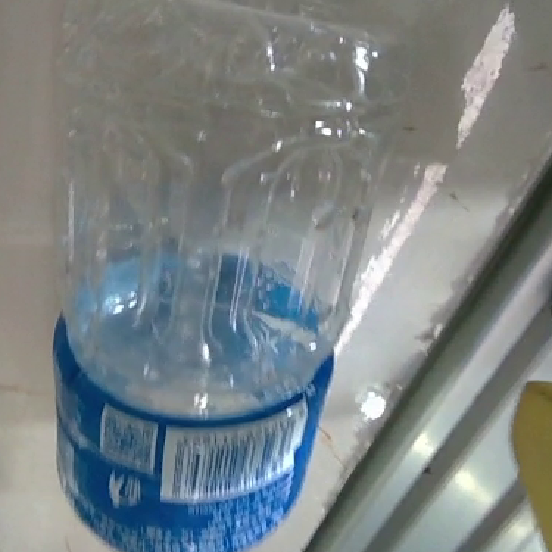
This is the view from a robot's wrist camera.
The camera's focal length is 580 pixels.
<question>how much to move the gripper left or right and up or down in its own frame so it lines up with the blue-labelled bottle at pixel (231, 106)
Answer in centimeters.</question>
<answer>Left by 0.4 cm, then up by 2.9 cm.</answer>
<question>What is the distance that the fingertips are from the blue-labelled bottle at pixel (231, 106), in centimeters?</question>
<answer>7.6 cm.</answer>
